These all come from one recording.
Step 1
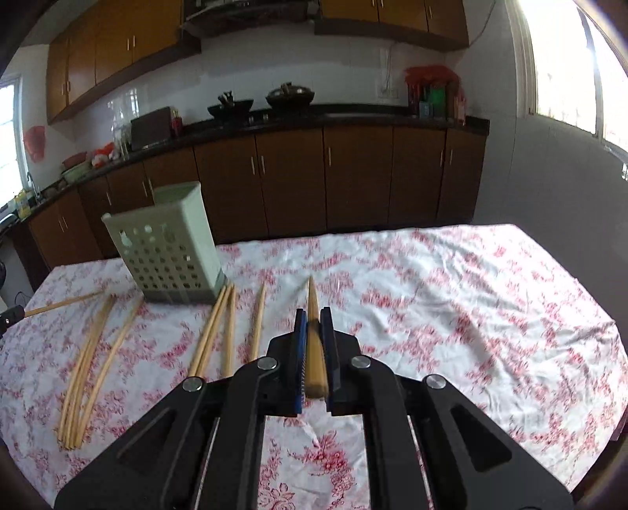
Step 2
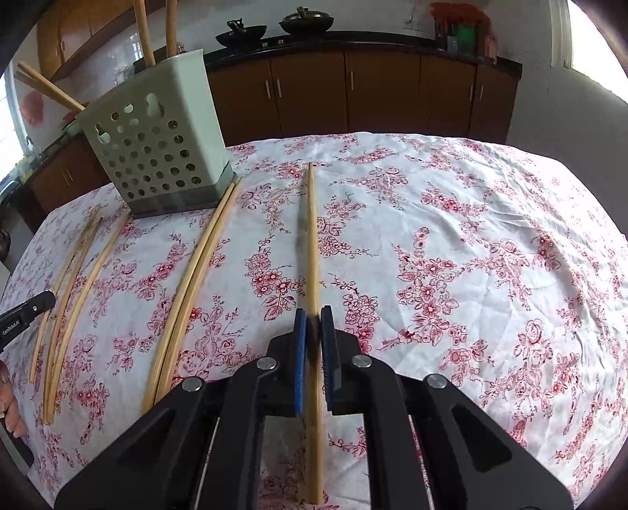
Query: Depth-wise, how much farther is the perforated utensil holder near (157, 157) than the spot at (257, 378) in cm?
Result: Approximately 9.8 cm.
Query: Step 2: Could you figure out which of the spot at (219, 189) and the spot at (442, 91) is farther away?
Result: The spot at (442, 91).
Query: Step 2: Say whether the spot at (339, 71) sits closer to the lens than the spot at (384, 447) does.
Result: Nope.
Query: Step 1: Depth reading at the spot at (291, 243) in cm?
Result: Approximately 40.0 cm.
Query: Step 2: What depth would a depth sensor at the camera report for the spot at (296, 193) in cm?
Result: Approximately 21.2 cm.
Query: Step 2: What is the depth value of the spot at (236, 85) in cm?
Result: Approximately 100.2 cm.
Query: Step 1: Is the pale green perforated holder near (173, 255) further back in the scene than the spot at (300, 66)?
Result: Nope.
